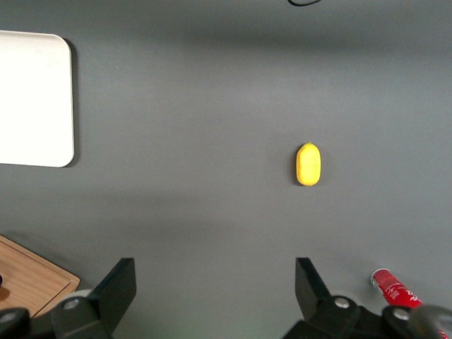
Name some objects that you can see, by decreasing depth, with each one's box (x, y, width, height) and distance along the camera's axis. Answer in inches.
1. white rectangular tray: [0, 30, 74, 137], 22.4 in
2. wooden box: [0, 236, 80, 80], 22.1 in
3. red soda can: [371, 268, 77, 71], 21.6 in
4. yellow oval object: [296, 143, 25, 43], 21.1 in

